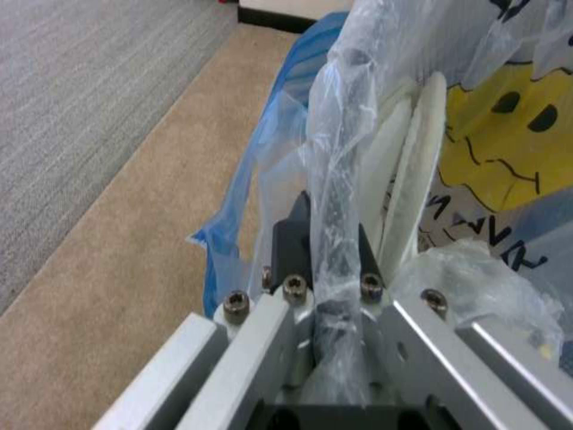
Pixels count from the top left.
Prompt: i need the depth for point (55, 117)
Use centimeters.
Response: Point (55, 117) is at a depth of 82.8 centimeters.

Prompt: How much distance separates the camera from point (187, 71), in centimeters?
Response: Relative to the camera, point (187, 71) sits at a depth of 99.0 centimeters.

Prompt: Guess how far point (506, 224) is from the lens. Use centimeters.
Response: The camera sees point (506, 224) at a depth of 20.8 centimeters.

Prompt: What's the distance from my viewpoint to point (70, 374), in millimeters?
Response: The distance between the lens and point (70, 374) is 447 millimeters.

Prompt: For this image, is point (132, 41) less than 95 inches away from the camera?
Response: Yes.

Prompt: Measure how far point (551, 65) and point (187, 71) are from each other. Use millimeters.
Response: The Euclidean distance from point (551, 65) to point (187, 71) measures 1007 millimeters.

